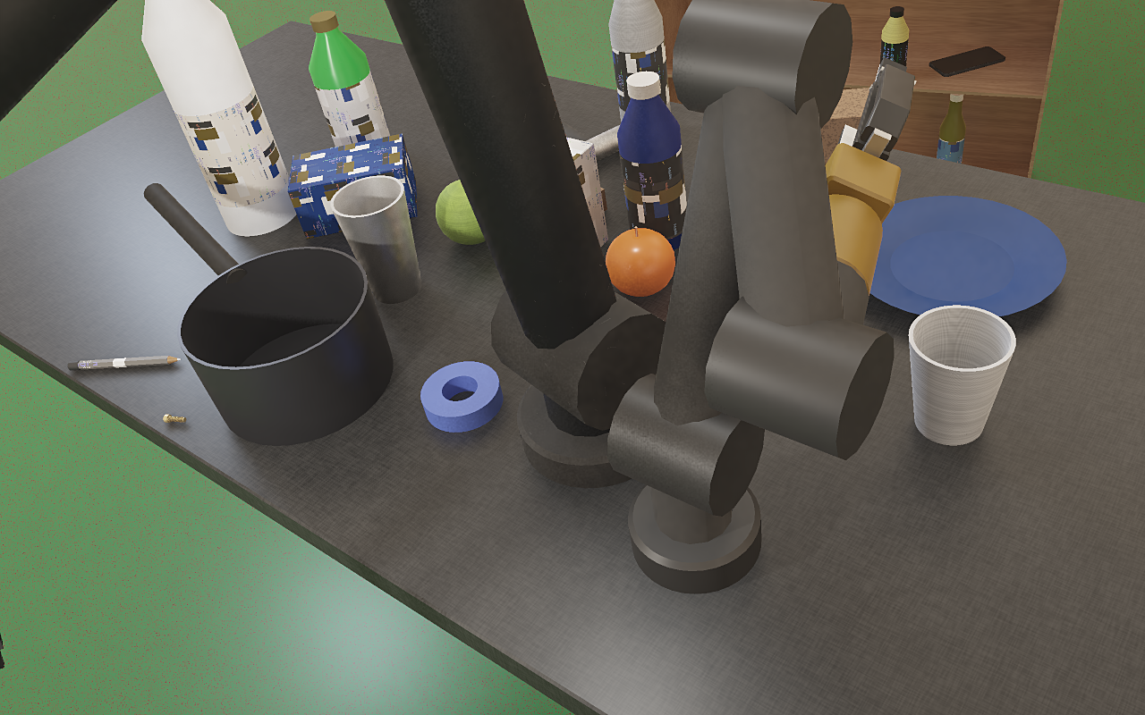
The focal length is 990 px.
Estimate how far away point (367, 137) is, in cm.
119.4
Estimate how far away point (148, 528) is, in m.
2.005
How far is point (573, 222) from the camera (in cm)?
64.4
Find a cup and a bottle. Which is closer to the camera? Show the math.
Cup: pixel (953, 391), depth ~ 71.4 cm
Bottle: pixel (344, 84), depth ~ 114.6 cm
Compare the depths: 71.4 < 114.6
Closer to the camera: cup
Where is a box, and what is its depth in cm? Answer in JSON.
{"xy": [341, 170], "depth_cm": 109.3}
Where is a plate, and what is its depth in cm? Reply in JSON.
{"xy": [965, 256], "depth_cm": 92.0}
